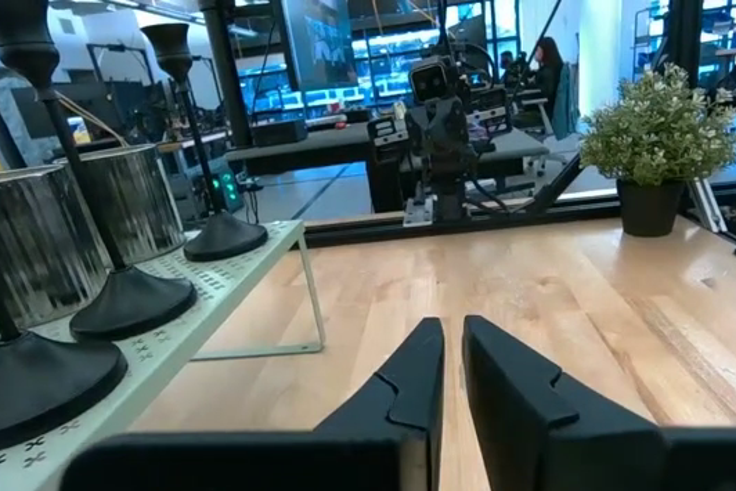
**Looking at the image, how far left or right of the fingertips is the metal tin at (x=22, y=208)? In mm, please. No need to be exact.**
237 mm left, more or less.

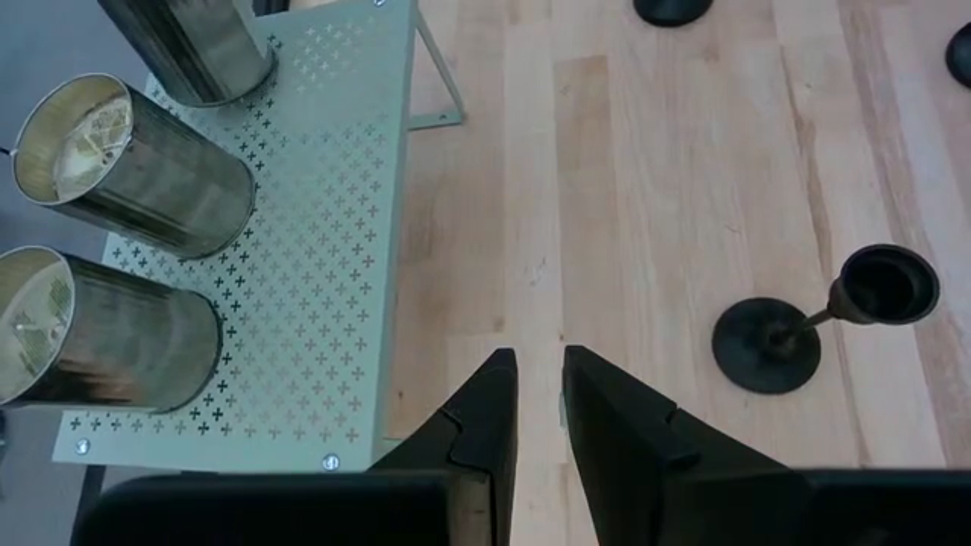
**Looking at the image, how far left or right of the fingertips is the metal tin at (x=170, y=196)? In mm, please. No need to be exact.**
183 mm left, more or less.

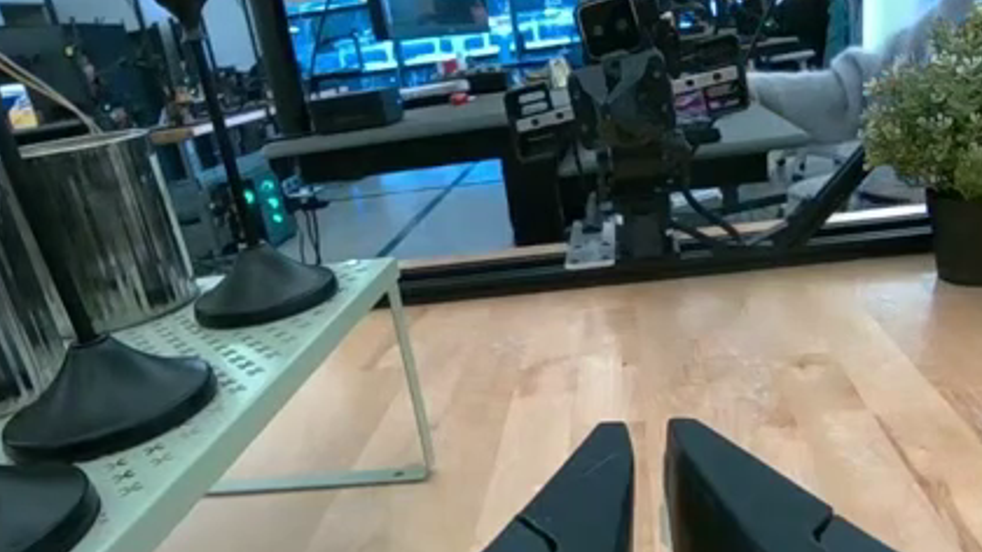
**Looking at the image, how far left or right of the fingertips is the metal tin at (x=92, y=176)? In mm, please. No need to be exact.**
235 mm left, more or less.

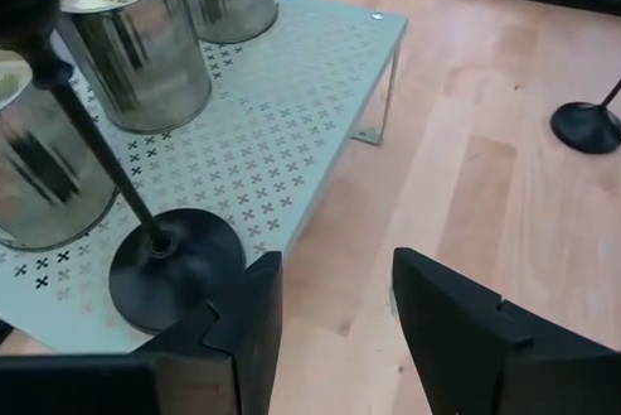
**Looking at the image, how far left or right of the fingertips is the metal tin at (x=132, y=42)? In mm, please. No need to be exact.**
98 mm left, more or less.

